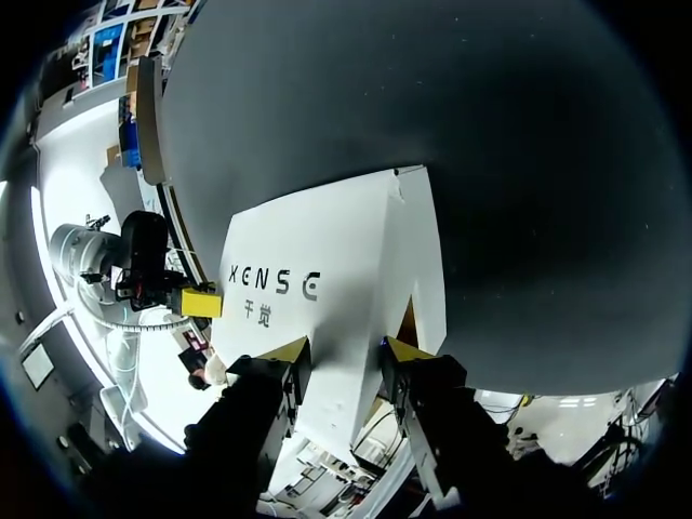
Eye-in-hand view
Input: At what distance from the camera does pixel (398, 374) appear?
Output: 8 cm.
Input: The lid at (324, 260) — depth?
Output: 13 cm.
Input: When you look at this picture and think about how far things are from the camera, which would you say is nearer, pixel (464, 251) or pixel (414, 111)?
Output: Pixel (414, 111).
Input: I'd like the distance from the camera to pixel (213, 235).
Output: 41 cm.
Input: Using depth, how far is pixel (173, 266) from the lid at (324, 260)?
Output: 170 cm.
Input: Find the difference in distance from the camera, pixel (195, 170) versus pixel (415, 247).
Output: 24 cm.
